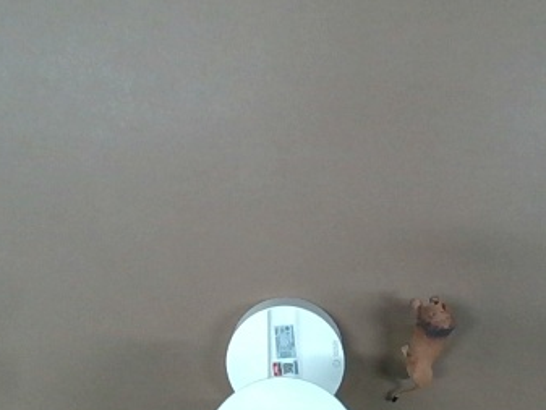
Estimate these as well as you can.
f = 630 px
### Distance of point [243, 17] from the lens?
~627mm.

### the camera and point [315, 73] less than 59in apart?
Yes.

